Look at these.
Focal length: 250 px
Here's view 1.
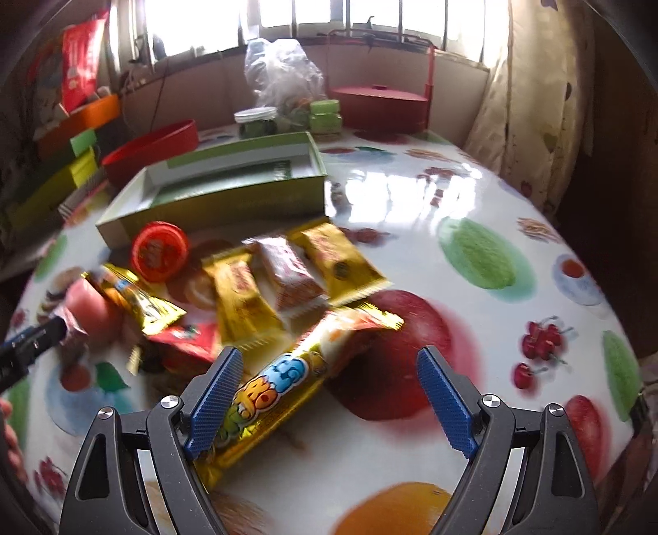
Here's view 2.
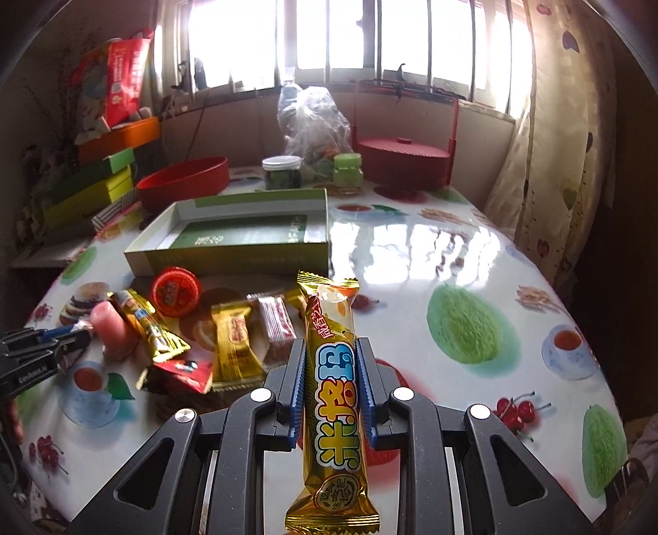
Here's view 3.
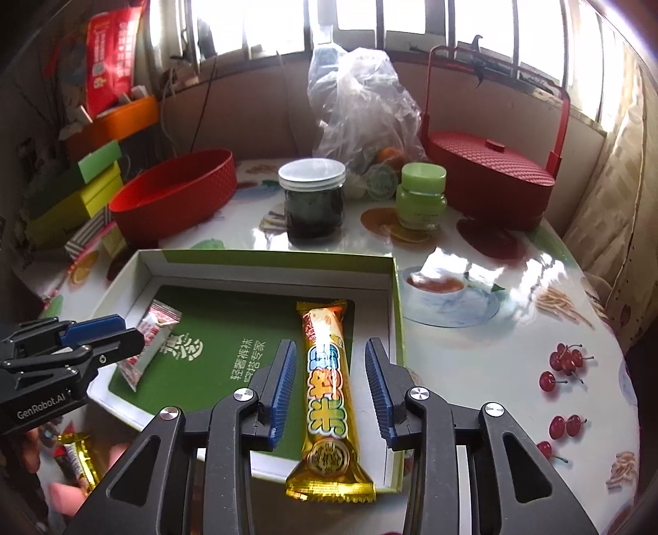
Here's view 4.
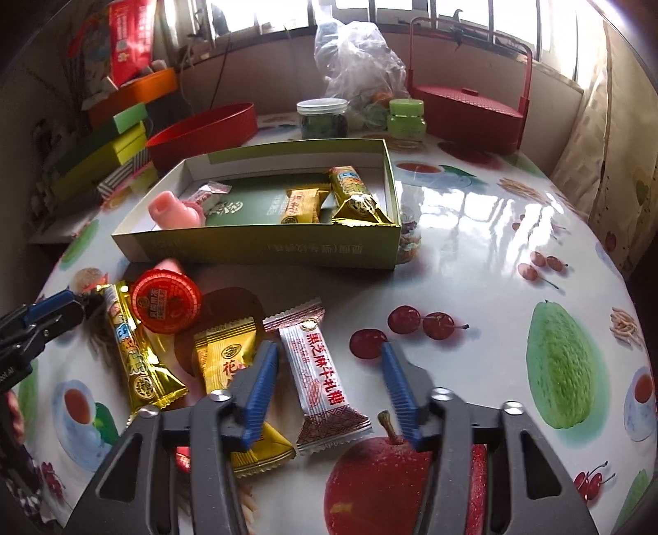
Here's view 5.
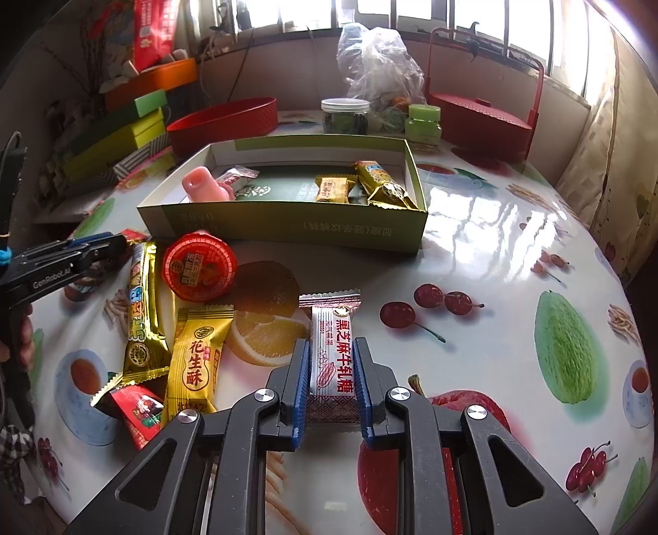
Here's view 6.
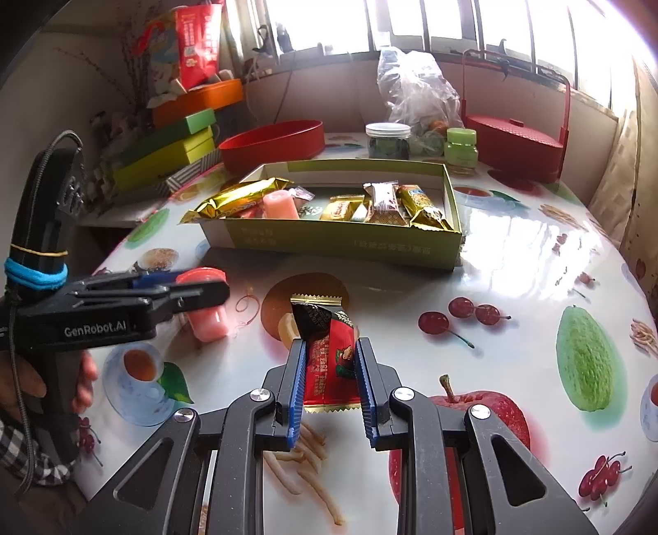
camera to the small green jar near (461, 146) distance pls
31 cm.
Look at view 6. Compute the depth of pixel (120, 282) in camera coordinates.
15 cm.
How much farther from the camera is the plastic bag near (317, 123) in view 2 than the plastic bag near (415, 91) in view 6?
11 cm.
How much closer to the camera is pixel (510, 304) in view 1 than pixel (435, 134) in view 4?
19 cm.
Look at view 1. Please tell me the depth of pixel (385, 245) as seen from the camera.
20 cm.
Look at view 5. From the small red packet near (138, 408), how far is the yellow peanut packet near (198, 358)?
5 cm.
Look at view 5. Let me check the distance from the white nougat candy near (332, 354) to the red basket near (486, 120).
42 cm.
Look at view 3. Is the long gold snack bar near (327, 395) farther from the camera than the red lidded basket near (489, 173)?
No.
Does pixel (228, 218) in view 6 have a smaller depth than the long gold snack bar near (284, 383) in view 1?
No.
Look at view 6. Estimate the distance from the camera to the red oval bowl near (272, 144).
37 cm.
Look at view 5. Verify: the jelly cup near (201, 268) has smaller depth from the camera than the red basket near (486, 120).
Yes.
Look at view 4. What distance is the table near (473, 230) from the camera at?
19 cm.
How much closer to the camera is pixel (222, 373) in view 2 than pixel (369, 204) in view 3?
16 cm.
